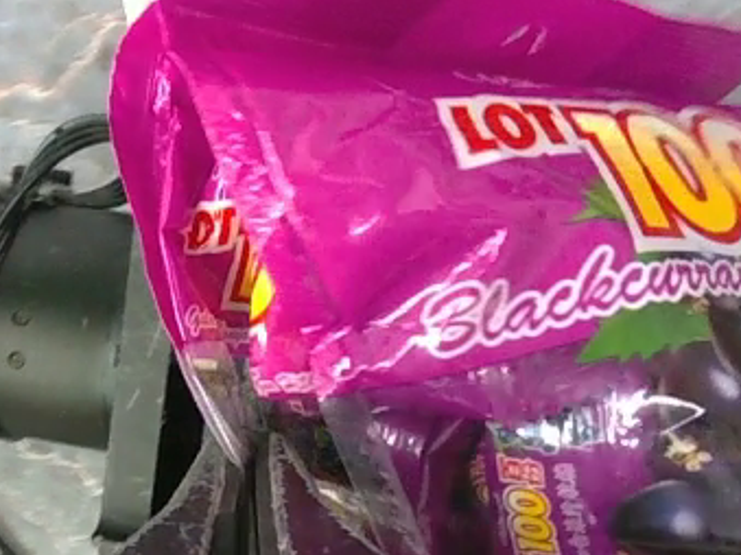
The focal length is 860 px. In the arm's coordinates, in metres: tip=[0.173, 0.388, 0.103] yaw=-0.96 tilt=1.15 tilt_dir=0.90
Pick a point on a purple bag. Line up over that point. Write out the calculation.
Purple bag: at (565, 267)
Going straight down, the gripper lands at: (438, 469)
Offset right in the picture: about 0.055 m
Offset up in the picture: about 0.023 m
Picture right, in the arm's axes = (cos(yaw), sin(yaw)) = (cos(-0.96), sin(-0.96)) = (0.574, -0.819)
Picture up, in the arm's axes = (-sin(yaw), cos(yaw)) = (0.819, 0.574)
Move = offset right * picture right + offset up * picture up = 0.055 * (0.574, -0.819) + 0.023 * (0.819, 0.574) = (0.050, -0.032) m
New position = tip + move = (0.173, 0.388) + (0.050, -0.032) = (0.223, 0.356) m
Length of the move = sqrt(0.050^2 + (-0.032)^2) = 0.059 m
Lined up before the move (within 0.02 m)? 0.059 >= 0.02, so no
